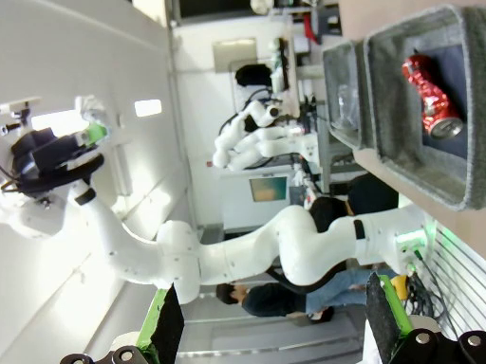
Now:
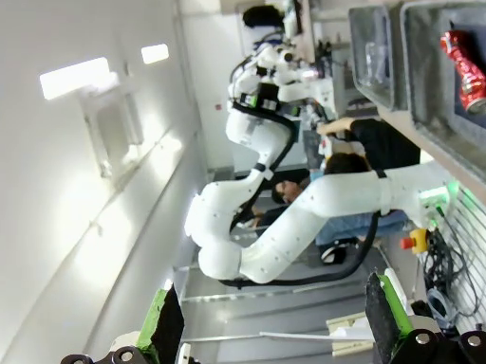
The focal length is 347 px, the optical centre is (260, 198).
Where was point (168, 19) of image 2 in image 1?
[162, 74]
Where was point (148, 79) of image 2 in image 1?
[140, 131]
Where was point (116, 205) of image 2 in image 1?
[100, 254]
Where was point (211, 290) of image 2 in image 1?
[195, 346]
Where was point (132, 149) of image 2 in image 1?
[120, 200]
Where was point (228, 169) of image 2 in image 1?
[217, 226]
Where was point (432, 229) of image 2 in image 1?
[410, 274]
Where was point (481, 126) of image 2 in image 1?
[448, 152]
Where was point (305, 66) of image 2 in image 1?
[293, 123]
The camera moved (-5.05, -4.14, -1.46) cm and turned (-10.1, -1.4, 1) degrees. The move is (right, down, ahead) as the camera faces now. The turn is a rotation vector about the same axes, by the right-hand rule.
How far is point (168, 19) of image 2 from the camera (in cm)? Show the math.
Match in image 1: (162, 74)
Lens distortion: too large to triangulate
Depth ~ 454.7 cm
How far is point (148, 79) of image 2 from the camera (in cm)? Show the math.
Match in image 1: (140, 131)
Lens distortion: too large to triangulate
Depth ~ 374.4 cm
